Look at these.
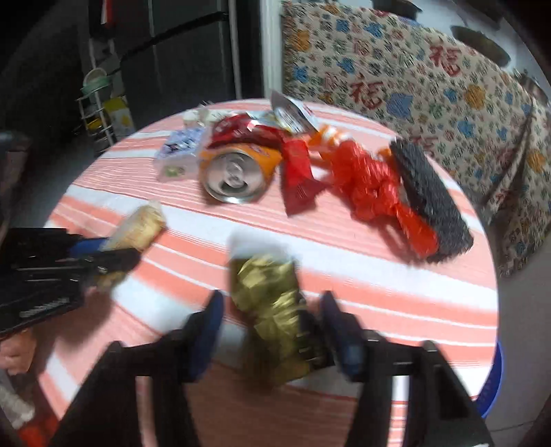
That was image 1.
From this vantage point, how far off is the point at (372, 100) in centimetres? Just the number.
51.8
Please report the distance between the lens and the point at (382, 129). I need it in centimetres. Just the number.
33.2
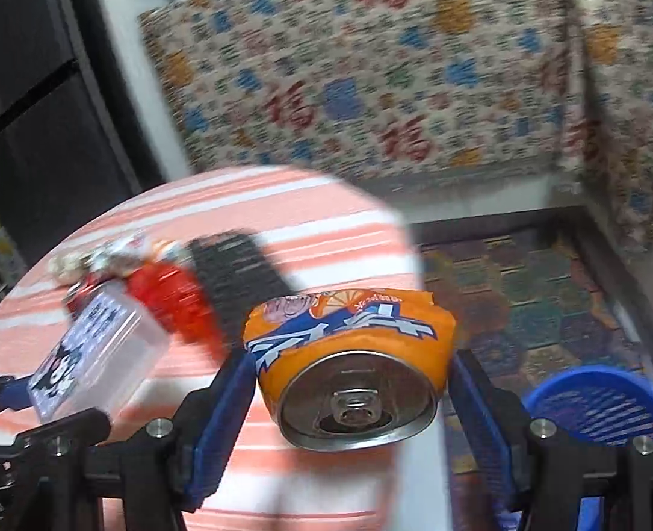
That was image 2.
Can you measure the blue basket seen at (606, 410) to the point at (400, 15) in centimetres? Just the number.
77.8
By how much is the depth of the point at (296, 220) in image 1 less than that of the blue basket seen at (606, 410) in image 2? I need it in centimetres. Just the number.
21.1
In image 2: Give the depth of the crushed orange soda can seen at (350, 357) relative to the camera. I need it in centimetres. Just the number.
10.8
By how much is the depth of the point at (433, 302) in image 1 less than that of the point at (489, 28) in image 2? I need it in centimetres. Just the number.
45.1
